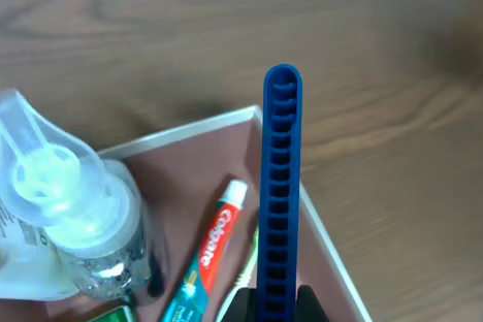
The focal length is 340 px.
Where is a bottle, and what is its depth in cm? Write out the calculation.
Pixel: (69, 191)
Endpoints: (31, 223), (101, 160)
Apparent size = sqrt((101 - 31)^2 + (223 - 160)^2) = 94 px
True size: about 3.4 cm
Distance = focal length * true size / apparent size = 340 * 3.4 / 94 = 12.3 cm
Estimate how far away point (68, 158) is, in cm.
12.4
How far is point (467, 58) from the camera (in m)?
0.417
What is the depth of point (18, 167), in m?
0.120
